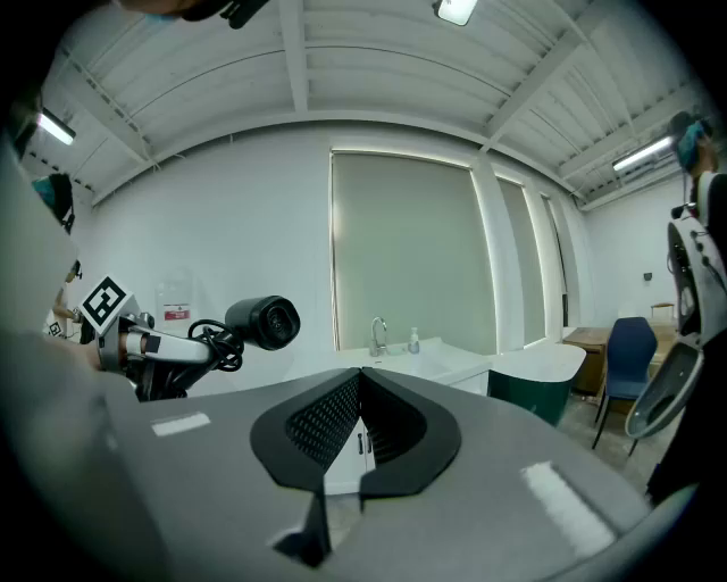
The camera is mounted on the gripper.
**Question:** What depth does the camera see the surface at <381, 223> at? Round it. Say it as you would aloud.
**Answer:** one hundred thirty-three centimetres

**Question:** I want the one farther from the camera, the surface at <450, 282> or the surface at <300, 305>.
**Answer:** the surface at <450, 282>

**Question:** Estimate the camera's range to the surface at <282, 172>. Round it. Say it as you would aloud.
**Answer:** one hundred fourteen centimetres

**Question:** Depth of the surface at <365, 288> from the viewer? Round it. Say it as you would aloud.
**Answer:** one hundred twenty-six centimetres

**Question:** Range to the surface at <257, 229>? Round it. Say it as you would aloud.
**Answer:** one hundred eight centimetres

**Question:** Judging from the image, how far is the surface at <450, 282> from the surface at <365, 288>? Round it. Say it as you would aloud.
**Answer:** seventy-four centimetres

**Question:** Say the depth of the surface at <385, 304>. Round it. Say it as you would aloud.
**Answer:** one hundred twenty-seven centimetres

